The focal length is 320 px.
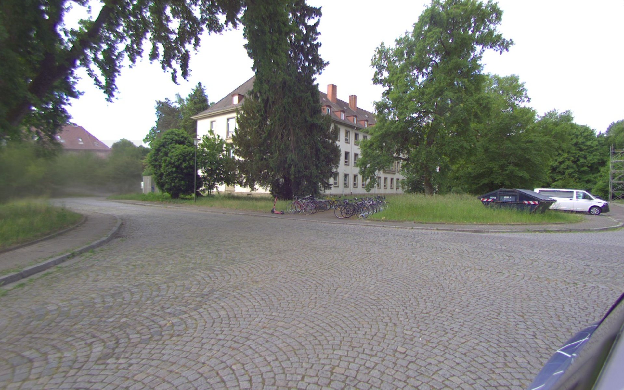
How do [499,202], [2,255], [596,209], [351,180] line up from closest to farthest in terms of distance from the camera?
[2,255] → [499,202] → [596,209] → [351,180]

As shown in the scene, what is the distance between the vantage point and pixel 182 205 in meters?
26.4

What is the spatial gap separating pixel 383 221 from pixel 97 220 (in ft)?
42.1

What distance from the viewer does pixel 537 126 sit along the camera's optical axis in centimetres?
4741

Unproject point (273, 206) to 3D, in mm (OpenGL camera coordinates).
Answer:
(-2134, -903, -20273)

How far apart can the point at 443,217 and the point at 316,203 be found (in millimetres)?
7531

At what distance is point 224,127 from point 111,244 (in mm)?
38538

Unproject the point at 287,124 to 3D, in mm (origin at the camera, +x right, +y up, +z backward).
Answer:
(-1581, 5030, -25315)

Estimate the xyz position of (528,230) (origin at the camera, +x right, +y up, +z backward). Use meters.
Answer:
(9.24, -1.60, -13.51)

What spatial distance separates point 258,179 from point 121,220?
1299cm

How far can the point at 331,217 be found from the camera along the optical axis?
17301mm

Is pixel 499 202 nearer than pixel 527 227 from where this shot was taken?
No

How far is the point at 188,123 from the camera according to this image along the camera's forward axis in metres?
51.5

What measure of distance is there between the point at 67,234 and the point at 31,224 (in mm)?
919

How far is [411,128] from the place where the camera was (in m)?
36.4

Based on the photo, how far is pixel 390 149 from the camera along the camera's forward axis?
123 feet

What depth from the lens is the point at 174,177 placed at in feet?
95.2

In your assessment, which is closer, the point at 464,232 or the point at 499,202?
the point at 464,232

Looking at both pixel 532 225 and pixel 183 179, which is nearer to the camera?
pixel 532 225

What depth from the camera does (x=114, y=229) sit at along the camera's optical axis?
37.1 feet

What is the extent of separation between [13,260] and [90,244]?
2.01 meters

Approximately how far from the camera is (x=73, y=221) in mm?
12121

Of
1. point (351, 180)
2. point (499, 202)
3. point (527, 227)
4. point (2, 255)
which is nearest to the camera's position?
point (2, 255)
